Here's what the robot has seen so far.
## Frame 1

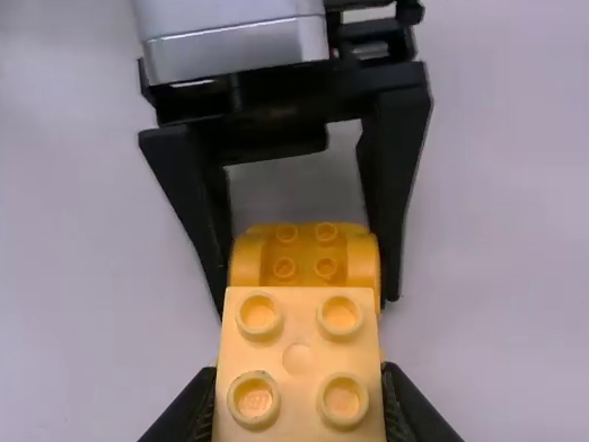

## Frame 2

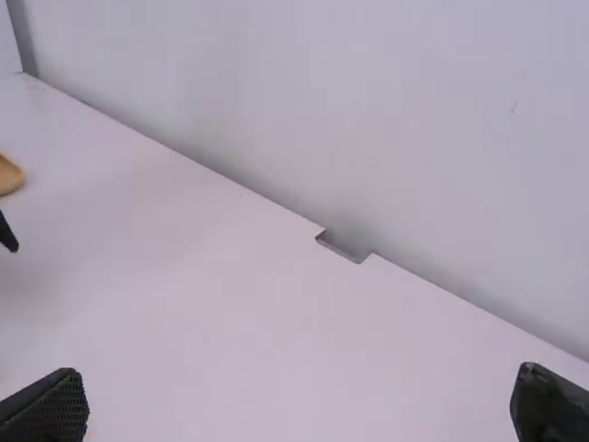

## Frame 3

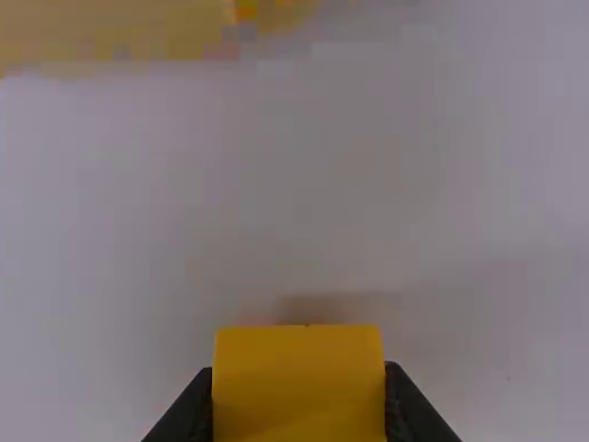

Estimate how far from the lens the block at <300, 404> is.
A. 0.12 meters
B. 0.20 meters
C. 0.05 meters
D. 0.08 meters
D
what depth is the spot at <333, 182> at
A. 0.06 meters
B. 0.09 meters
B
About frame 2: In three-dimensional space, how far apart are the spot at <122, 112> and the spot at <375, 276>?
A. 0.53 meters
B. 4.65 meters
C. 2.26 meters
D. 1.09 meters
A
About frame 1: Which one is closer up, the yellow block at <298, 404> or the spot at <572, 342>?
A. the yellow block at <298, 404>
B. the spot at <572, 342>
A
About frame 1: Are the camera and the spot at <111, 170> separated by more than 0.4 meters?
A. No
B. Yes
A
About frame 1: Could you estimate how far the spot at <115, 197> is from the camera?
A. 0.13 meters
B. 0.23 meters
B
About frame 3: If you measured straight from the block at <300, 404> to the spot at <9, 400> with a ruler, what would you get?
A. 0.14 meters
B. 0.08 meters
B
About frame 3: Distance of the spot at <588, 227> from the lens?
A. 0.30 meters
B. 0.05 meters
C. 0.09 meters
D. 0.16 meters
C
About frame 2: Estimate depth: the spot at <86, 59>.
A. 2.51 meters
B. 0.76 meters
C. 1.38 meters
B
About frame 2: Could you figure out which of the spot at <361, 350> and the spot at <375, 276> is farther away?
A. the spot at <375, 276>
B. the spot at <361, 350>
A
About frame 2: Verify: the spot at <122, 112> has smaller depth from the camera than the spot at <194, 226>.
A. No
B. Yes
A
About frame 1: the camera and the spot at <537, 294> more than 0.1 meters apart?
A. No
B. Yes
B
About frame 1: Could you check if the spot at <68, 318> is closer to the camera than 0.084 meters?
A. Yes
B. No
B
